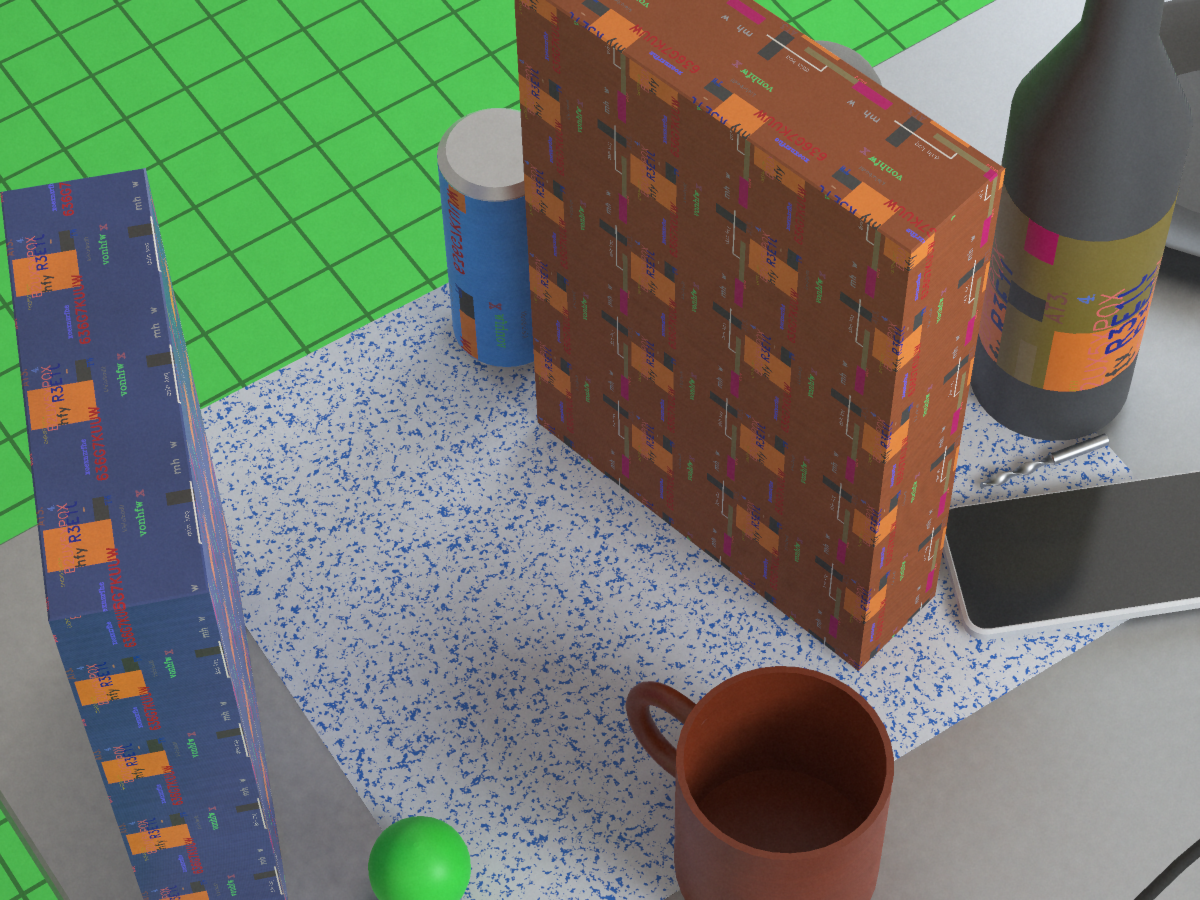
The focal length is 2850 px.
Operator: Based on this photo, what's the distance between the can @ column 487, row 236 and the mug @ column 773, row 785?
Robot: 0.27 m
Operator: The mug @ column 773, row 785: less than 0.67 m from camera?
Robot: no
Operator: Find the difference in distance from the camera, pixel column 1192, row 207 versus the ball @ column 419, row 861.
Robot: 0.23 m
Operator: Pixel column 830, row 615 closer than 3 m to the lens?
Robot: yes
Operator: Report the depth value at the can @ column 487, row 236.
Robot: 1.27 m
Operator: does the camera sit more than 2 m from pixel column 271, row 886
Robot: no
Operator: I want to know how far the box @ column 754, row 295 is from the ball @ column 419, row 861.
Robot: 0.27 m
